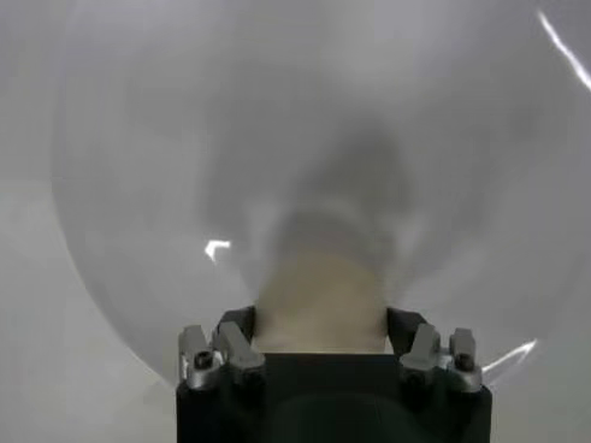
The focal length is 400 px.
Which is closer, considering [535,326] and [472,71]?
[472,71]

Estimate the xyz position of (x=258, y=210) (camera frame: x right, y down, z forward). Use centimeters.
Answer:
(-2.3, -0.7, 24.0)

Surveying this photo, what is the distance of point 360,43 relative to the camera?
22.7 centimetres

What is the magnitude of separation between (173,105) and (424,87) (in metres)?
0.147

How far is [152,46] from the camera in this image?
22.1 cm

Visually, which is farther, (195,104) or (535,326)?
(535,326)

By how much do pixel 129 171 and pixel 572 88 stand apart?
10.41 inches

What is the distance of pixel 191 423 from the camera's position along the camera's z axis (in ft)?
0.423

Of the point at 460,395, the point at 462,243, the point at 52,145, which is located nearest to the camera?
the point at 460,395

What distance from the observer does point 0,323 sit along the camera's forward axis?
0.253 metres

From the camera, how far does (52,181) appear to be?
22.7 centimetres

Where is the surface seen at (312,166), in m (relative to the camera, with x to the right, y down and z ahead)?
(0.010, -0.033, 0.237)

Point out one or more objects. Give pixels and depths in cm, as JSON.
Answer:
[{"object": "plate", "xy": [154, 182], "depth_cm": 23.7}]

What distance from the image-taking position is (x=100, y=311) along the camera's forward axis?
0.807 feet

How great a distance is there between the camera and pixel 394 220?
9.48 inches

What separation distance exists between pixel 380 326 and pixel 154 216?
5.83 inches

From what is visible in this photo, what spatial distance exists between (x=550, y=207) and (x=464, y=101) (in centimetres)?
8.6

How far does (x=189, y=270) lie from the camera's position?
245mm
